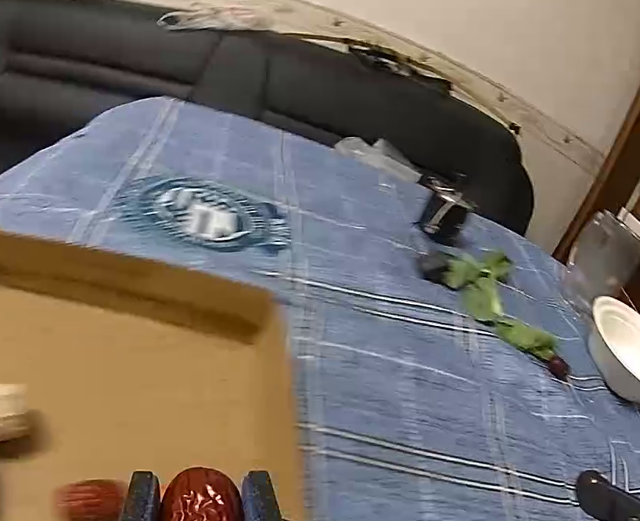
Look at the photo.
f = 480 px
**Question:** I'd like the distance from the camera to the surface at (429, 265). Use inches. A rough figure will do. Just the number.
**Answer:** 19

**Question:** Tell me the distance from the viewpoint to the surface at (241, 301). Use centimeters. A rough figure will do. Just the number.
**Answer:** 28

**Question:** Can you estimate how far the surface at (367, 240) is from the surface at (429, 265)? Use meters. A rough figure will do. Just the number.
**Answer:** 0.07

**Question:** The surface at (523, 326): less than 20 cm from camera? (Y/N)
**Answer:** N.

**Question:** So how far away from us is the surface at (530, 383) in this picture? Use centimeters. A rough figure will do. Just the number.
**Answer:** 39

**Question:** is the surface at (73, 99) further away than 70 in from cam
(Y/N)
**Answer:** N.

